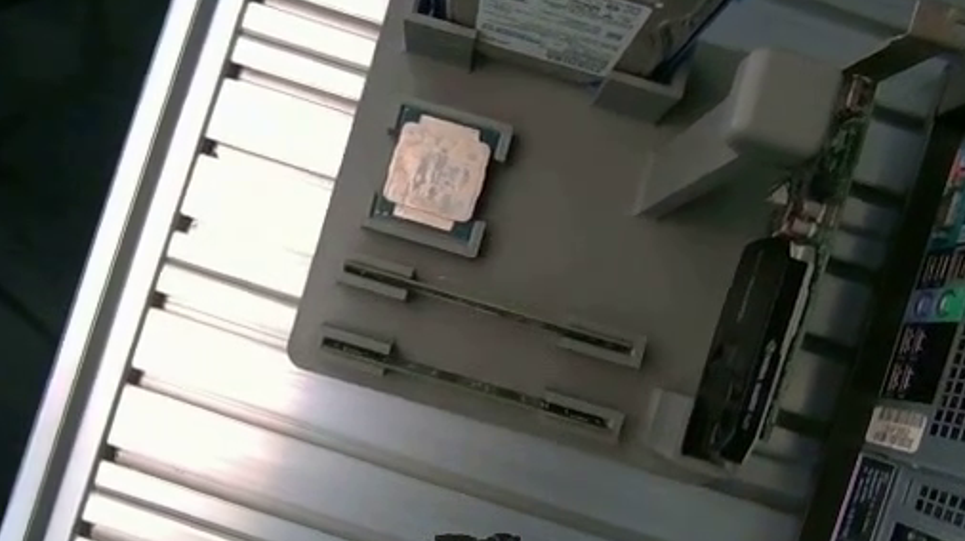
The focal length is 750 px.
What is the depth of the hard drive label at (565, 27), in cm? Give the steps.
Physical size ≈ 6.2 cm
Edge pixels: (479, 2), (627, 46)
Size in pixels = sqrt((627 - 479)^2 + (46 - 2)^2) = 154 px
Distance from the camera = focal length * physical size / size in pixels = 750 * 6.2 / 154 = 30.2 cm
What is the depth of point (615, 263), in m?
0.36
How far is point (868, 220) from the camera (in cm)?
36.8
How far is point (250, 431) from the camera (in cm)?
37.2
